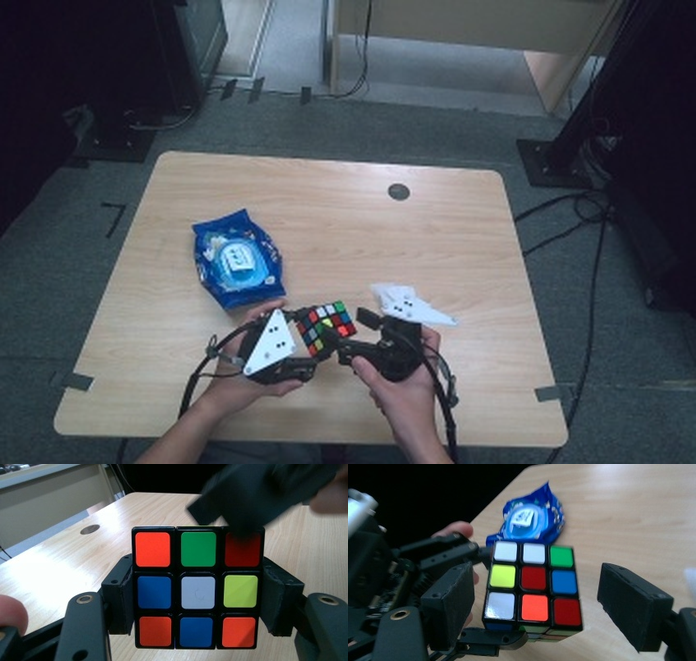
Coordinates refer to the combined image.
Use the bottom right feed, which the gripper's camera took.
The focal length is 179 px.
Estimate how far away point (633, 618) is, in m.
0.071
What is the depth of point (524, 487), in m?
0.523
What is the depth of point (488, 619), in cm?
9.6
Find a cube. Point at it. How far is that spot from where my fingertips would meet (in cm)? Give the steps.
Where the fingertips would meet: at (535, 572), depth ≈ 11.2 cm
Cube: at (533, 587), depth ≈ 10.6 cm
Forward = object depth - fingertip depth = 10.6 - 11.2 = -0.6 cm
Right of the fingertips ≈ -0.2 cm
Down from the fingertips ≈ 0.8 cm
Total distance = √(forward² + right² + down²) = √((-0.6)² + (-0.2)² + 0.8²) = 1.0 cm
